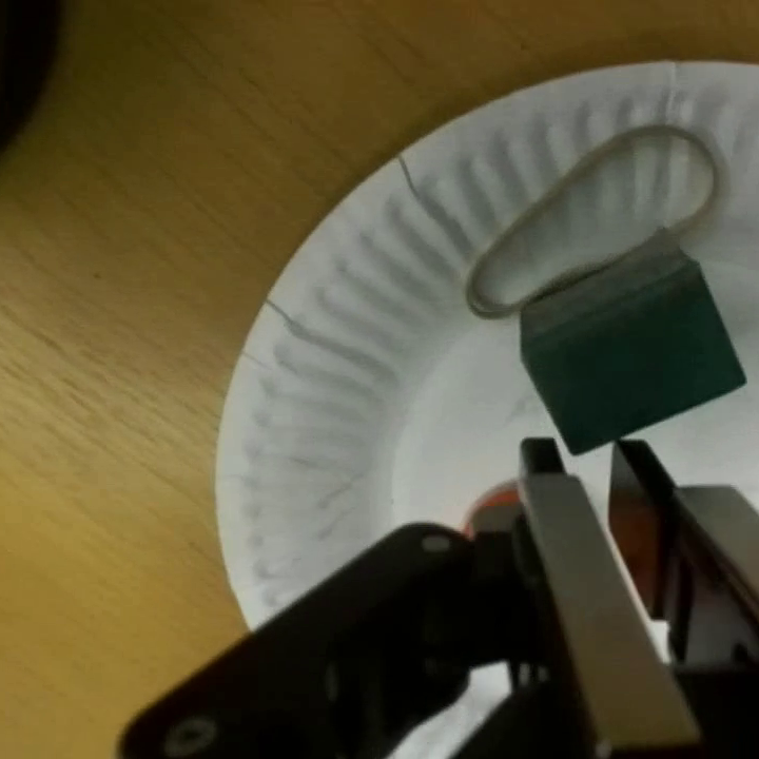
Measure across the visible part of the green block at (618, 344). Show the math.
Actual size ≈ 3.6 cm
Endpoints: (533, 381), (714, 304)
Size in the image = sqrt((714 - 533)^2 + (381 - 304)^2) = 197 px
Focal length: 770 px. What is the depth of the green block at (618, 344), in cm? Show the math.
Depth = focal length * actual size / size in the image = 770 * 3.6 / 197 = 14.1 cm
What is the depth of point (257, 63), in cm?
18.3
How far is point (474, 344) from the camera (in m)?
0.193
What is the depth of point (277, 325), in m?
0.185
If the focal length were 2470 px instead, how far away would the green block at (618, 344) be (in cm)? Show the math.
Depth = focal length * actual size / size in the image = 2470 * 3.6 / 197 = 45.1 cm
